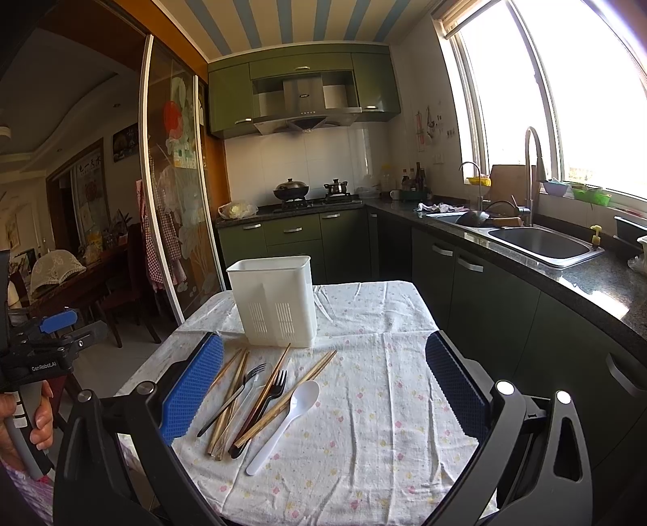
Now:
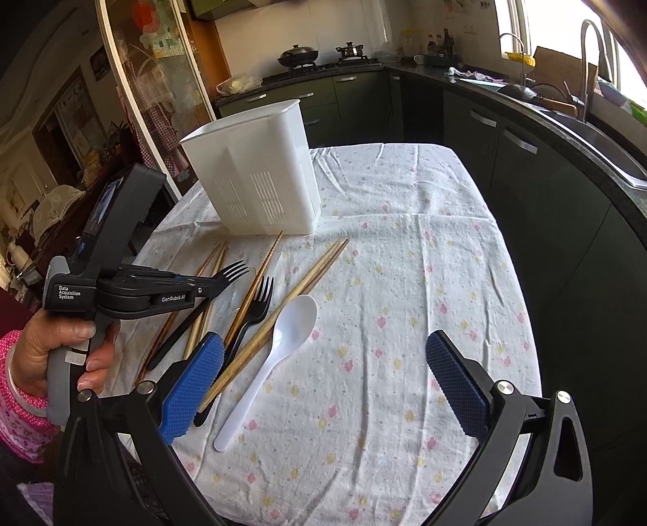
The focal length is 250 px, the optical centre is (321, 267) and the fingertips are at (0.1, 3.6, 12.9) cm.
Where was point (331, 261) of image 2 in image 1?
[326, 363]
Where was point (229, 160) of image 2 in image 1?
[262, 292]
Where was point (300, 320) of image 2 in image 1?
[307, 395]
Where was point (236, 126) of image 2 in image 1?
[270, 271]
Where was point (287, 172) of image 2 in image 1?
[300, 305]
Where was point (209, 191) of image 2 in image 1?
[241, 310]
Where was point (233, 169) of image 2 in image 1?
[264, 298]
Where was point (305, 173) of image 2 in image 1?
[310, 307]
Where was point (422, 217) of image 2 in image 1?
[386, 334]
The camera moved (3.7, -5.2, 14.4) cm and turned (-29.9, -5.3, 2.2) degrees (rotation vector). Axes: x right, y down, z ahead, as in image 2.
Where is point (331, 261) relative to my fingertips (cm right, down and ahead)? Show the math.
In image 1: (326, 363)
Lens distortion: too large to triangulate
Estimated depth ~ 27.7 cm
Right of the camera = (x - centre x) * depth / focal length = (331 - 321) * 27.7 / 250 = 1.1 cm
Down from the camera = (y - centre y) * depth / focal length = (261 - 267) * 27.7 / 250 = -0.7 cm
From the fingertips = (right, down, depth) - fingertips = (1.1, -0.7, 27.7) - (0.1, 3.6, 12.9) = (1.0, -4.3, 14.8) cm
Would closing now pinch that exact spot? no
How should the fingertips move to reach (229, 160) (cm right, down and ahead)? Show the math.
In image 1: (262, 292)
Lens distortion: too large to triangulate
Estimated depth ~ 24.3 cm
Right of the camera ~ -10.1 cm
Down from the camera ~ -11.7 cm
From the fingertips = (right, down, depth) - fingertips = (-10.1, -11.7, 24.3) - (0.1, 3.6, 12.9) = (-10.2, -15.3, 11.4) cm
Would closing now pinch that exact spot? no
